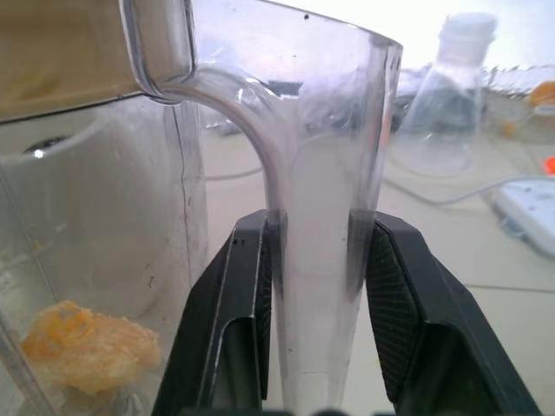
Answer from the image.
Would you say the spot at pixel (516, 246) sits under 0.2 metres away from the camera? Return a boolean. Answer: false
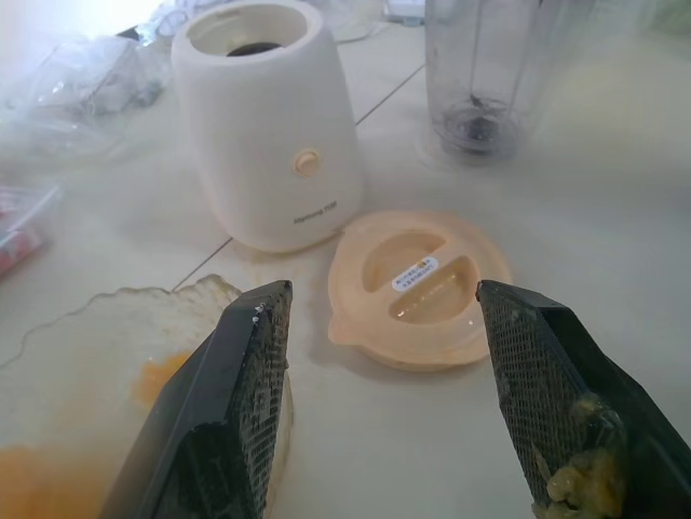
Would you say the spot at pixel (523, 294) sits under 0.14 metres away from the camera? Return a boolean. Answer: true
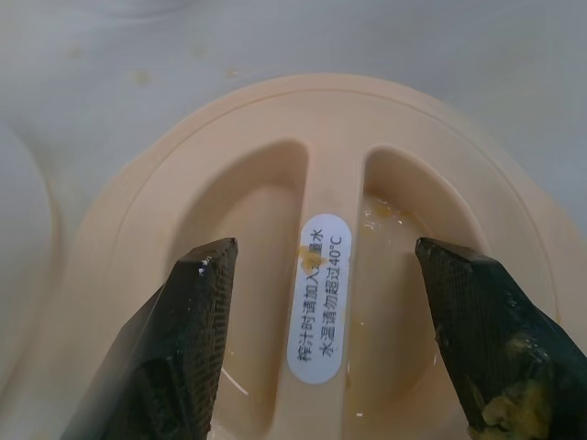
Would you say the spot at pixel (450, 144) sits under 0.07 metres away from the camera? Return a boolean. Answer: false
